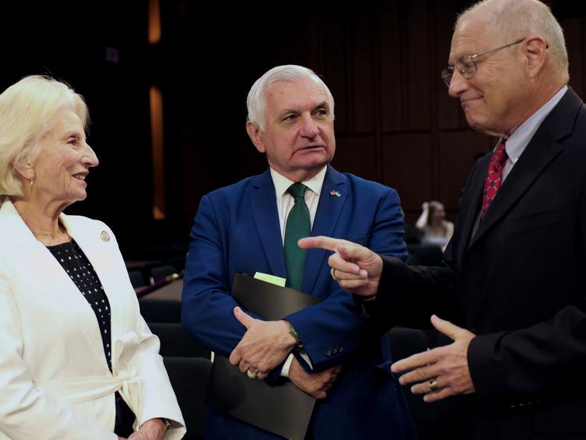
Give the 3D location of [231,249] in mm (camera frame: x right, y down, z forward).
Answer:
(-189, 92, 2100)

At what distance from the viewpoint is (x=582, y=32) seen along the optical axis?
12.6 m

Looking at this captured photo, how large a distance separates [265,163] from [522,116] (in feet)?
41.6

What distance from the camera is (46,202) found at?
1.99 m

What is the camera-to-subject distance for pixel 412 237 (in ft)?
32.2

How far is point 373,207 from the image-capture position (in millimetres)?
2097

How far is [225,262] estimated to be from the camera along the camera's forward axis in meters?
2.12

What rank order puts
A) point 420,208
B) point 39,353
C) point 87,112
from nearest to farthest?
point 39,353
point 87,112
point 420,208

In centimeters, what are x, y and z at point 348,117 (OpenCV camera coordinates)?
(112, -206, 1366)

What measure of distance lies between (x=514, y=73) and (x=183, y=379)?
1844 millimetres

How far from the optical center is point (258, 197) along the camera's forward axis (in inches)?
84.7

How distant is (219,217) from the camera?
2.15 meters

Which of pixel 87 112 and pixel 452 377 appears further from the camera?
pixel 87 112

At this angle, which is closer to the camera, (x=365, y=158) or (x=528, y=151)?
(x=528, y=151)

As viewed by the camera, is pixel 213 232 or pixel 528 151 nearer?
pixel 528 151

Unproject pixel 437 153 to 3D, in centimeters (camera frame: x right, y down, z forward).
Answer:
(282, -129, 1333)

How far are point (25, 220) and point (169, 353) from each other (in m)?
1.56

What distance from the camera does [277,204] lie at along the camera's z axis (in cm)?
215

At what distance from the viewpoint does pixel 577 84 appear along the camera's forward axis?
1255 cm

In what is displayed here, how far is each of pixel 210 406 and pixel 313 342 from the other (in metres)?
0.43

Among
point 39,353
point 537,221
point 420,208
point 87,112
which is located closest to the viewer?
point 537,221

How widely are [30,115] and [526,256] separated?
1.37 m

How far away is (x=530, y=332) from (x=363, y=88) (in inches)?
491
